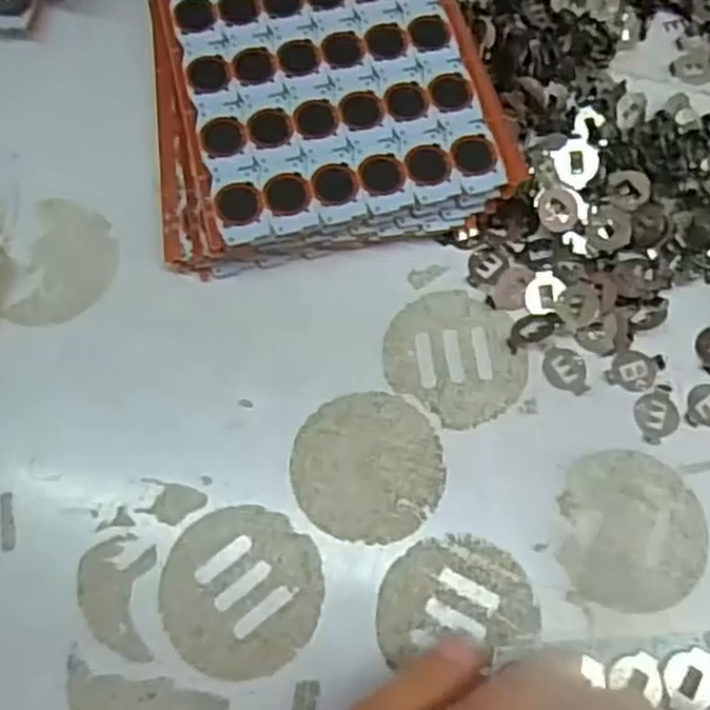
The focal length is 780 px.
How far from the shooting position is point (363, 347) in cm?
29.9

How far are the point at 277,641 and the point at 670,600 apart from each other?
134 mm

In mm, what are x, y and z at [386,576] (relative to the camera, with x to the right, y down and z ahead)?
(11, 76, 272)

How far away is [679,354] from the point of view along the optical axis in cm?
29.9

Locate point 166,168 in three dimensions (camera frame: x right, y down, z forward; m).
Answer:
(-0.076, -0.075, 0.311)

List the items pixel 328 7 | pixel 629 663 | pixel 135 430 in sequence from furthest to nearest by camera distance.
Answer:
pixel 328 7 → pixel 135 430 → pixel 629 663

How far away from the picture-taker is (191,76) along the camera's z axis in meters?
0.305

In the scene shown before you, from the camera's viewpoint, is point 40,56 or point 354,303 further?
point 40,56

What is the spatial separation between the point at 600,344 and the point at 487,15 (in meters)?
0.150

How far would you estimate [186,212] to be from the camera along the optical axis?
298 millimetres

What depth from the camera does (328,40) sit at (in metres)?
0.313

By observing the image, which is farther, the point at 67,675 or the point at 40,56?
the point at 40,56

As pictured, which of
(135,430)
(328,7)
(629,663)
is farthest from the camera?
(328,7)

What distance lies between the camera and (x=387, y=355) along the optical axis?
0.979ft

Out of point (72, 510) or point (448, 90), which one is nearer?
point (72, 510)

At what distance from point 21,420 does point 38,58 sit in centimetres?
16.4

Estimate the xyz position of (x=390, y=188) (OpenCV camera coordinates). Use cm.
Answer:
(1.3, -6.3, 29.1)

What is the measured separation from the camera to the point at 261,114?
0.300 metres

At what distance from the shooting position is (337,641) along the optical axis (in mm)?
266

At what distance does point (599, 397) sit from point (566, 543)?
0.055 m

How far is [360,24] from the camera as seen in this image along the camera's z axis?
0.316m

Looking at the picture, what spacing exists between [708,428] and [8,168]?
11.66 inches
